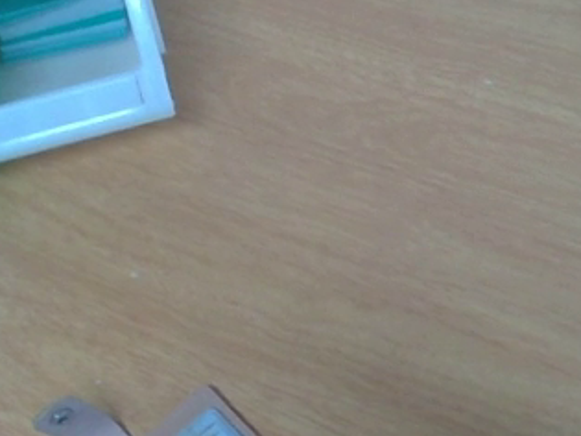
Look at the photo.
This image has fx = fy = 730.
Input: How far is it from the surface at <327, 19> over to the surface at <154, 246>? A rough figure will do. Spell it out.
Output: nineteen centimetres
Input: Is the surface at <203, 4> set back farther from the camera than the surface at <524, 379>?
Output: yes
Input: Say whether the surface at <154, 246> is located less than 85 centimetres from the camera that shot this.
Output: yes
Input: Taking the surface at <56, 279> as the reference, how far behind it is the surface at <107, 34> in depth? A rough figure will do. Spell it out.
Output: ten centimetres
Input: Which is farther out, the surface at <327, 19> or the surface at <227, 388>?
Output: the surface at <327, 19>
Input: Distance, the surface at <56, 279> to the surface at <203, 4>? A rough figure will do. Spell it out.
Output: twenty-two centimetres
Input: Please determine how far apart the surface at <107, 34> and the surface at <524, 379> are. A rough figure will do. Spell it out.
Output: thirty-three centimetres
